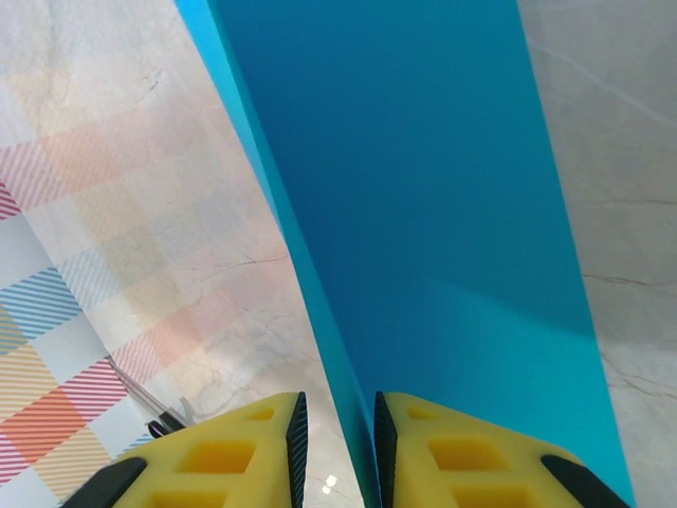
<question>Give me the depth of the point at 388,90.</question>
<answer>9.4cm</answer>
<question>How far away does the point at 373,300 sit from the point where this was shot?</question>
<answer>13.1cm</answer>
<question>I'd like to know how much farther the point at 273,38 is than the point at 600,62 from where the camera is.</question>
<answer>4.4cm</answer>
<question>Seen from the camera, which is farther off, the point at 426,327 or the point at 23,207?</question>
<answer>The point at 23,207</answer>
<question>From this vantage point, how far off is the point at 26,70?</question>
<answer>25.5cm</answer>
